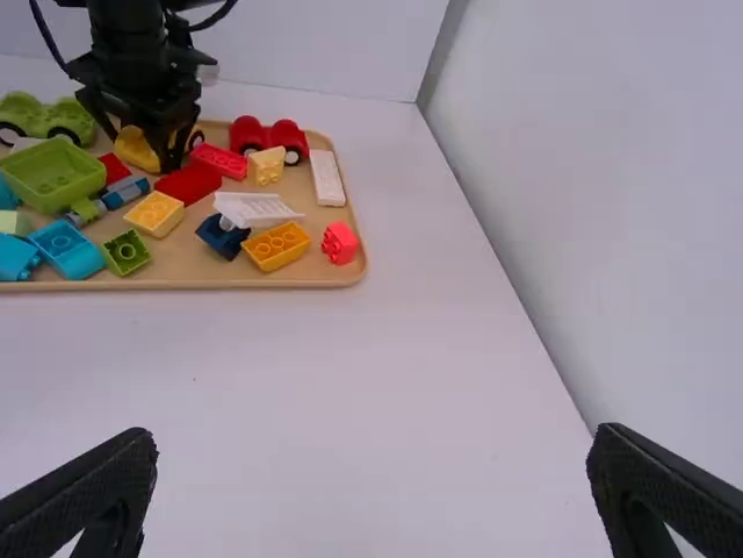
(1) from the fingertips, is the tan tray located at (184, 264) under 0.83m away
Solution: yes
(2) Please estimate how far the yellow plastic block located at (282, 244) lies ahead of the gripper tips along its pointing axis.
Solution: Approximately 350mm.
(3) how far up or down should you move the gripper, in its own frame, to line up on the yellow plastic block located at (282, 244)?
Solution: Down: 88mm.
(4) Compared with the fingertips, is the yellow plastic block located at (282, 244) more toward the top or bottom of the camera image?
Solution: Top.
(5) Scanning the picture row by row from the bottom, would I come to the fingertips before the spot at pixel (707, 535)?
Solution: No.
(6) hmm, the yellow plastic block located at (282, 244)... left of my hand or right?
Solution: Left!
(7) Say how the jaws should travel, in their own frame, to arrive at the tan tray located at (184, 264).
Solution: Left: 180mm, down: 97mm, forward: 323mm.
